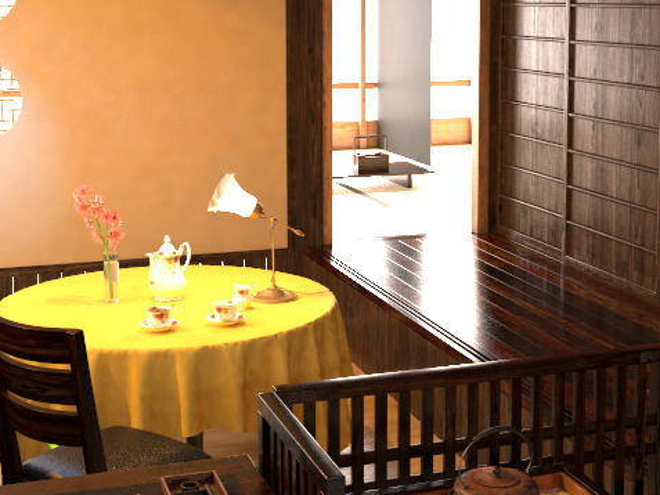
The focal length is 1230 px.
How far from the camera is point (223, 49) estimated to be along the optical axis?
6.76m

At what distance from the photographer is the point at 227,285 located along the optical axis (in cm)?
511

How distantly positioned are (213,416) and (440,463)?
3.81 feet

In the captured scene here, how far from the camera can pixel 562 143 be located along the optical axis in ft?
21.7

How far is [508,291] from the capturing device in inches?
238

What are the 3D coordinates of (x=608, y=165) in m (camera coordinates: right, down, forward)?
(1.39, -0.41, 6.08)

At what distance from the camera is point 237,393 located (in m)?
4.27

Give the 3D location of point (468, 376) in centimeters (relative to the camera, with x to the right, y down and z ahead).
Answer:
(35, 33, 314)

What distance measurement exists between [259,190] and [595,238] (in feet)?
6.31

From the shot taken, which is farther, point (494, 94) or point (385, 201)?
point (385, 201)

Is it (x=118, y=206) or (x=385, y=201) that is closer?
(x=118, y=206)

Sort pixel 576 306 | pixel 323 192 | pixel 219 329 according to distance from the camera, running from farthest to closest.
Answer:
pixel 323 192 > pixel 576 306 > pixel 219 329

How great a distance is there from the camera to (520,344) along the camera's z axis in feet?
16.8

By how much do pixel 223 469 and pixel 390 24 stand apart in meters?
8.55

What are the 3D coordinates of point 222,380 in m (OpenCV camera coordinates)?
(-0.37, 0.45, 4.29)

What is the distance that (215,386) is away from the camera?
14.1 ft

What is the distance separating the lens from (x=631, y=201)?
5895 millimetres

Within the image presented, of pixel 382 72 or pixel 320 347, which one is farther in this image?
pixel 382 72

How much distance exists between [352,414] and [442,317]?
252cm

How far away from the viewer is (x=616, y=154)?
599cm

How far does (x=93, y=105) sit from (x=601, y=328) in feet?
9.76

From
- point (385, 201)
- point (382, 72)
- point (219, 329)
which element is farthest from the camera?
point (382, 72)

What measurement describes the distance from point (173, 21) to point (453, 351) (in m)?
2.65
